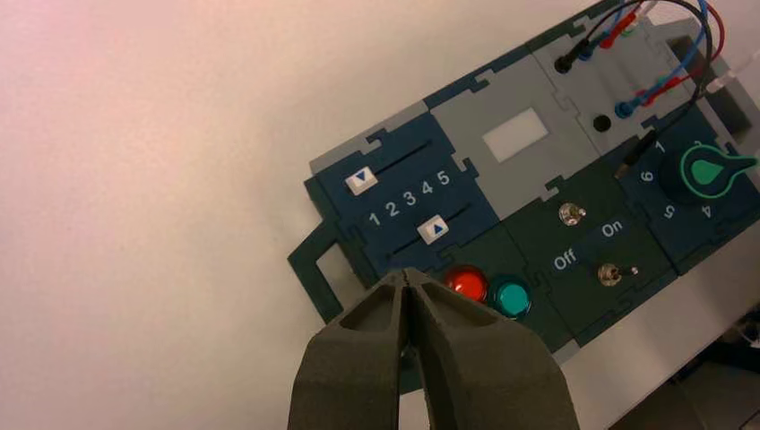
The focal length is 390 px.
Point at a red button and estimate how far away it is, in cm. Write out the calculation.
Location: (465, 279)
Endpoints: (449, 272), (487, 289)
Size in pixels = √((487 - 449)² + (289 - 272)²) = 42 px
Physical size ≈ 2.9 cm
Depth = focal length · physical size / size in pixels = 390 · 2.9 / 42 = 26.9 cm
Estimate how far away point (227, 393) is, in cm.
33.6
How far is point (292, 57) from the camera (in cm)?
37.7
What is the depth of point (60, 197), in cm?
34.3
